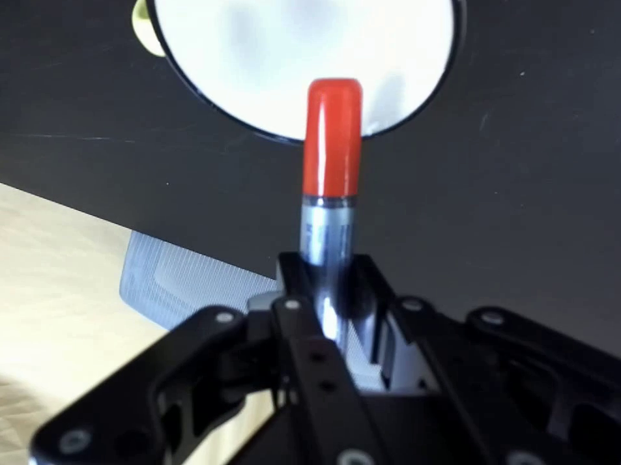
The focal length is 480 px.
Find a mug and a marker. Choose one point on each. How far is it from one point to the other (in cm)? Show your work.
Mug: at (240, 47), depth ~ 16.2 cm
Marker: at (333, 140), depth ~ 14.9 cm
Difference across the image ~ 4.5 cm
Depth difference = 16.2 - 14.9 = 1.3 cm
Straight-line distance = sqrt(difference across the image**2 + depth difference**2) = sqrt(4.5**2 + 1.3**2) = 4.7 cm
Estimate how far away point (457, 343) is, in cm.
10.3
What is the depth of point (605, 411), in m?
0.096
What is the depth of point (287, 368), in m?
0.096
